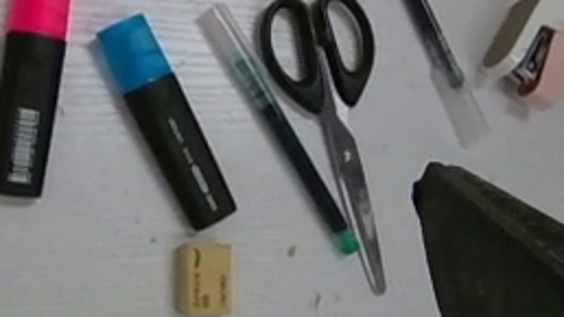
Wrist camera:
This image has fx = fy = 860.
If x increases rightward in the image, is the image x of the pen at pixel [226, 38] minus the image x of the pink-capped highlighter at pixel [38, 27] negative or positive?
positive
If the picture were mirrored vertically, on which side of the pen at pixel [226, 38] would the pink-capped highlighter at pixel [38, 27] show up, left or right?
left
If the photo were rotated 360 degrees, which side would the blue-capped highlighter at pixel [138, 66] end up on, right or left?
left
